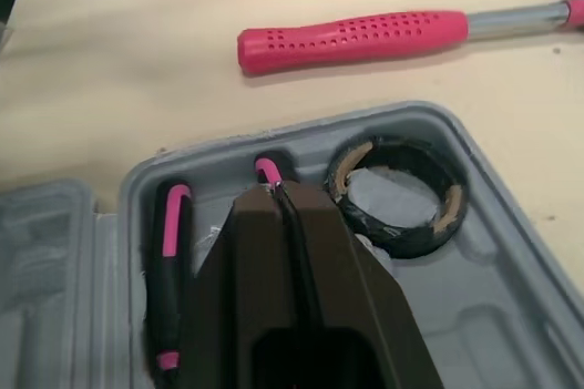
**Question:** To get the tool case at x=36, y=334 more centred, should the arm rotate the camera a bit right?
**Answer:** No

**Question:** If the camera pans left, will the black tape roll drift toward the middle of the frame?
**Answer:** No

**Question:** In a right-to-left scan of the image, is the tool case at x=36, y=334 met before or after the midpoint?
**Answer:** After

